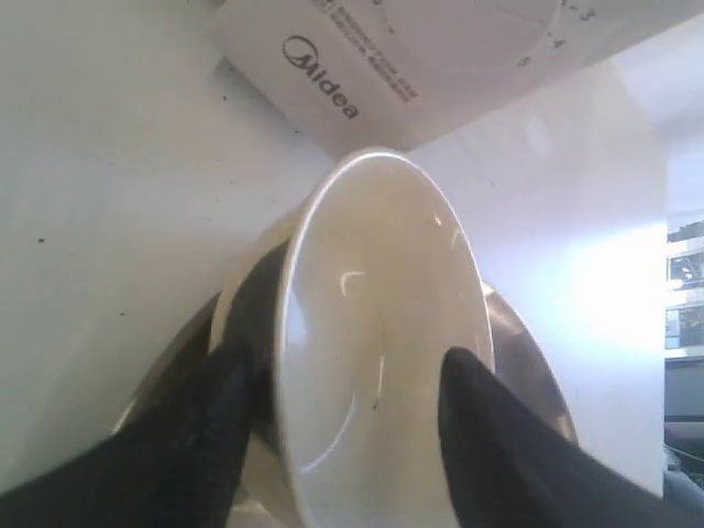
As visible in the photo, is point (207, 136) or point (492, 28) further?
point (207, 136)

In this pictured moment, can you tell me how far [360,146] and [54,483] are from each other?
0.171 metres

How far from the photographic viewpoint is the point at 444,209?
19.0 cm

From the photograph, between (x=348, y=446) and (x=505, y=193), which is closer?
(x=348, y=446)

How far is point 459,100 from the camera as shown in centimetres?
18.1

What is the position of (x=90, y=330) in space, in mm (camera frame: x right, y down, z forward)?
(-77, 26, 163)

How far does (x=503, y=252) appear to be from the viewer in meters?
0.314

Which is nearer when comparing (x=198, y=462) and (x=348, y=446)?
(x=198, y=462)

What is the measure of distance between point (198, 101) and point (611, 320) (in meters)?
0.304

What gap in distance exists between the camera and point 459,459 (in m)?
0.103

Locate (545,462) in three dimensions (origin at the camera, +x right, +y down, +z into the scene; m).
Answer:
(0.027, 0.031, 0.076)

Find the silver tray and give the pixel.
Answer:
[527,347]

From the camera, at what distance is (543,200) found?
362 mm

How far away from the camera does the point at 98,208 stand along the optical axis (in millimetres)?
176

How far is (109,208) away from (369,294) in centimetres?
9.4

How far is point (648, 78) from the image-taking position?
577 mm

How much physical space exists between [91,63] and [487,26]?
0.133m

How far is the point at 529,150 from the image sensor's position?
37.0cm

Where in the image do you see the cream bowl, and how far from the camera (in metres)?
(374, 331), 0.208 metres
